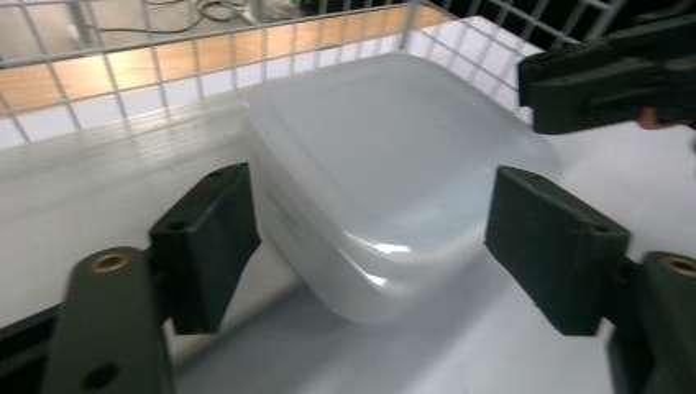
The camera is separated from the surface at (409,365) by 169 millimeters.
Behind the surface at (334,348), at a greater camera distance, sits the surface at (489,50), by 274 millimeters.
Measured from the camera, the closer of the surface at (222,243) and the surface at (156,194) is the surface at (222,243).
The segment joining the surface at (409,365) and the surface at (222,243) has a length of 123 millimeters.
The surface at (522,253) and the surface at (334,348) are 108 millimeters apart.
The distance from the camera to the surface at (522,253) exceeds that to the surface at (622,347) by 26 millimeters.
